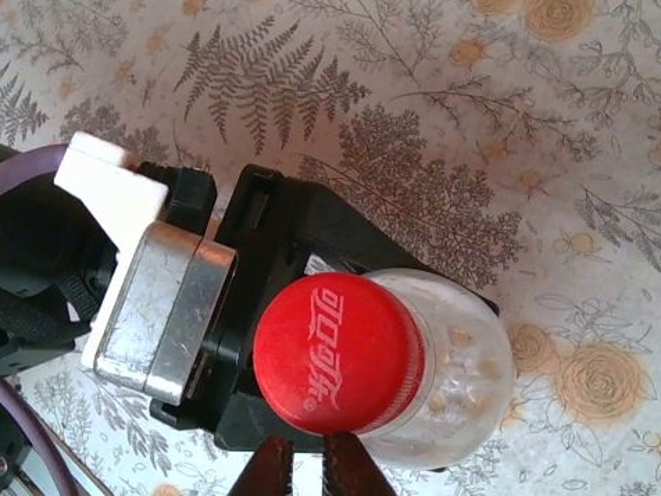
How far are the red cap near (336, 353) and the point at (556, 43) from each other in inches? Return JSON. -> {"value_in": 12.2}
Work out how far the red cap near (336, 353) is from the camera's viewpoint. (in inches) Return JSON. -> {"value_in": 3.8}
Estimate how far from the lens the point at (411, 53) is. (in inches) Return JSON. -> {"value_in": 14.4}
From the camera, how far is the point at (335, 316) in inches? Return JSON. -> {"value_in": 3.9}
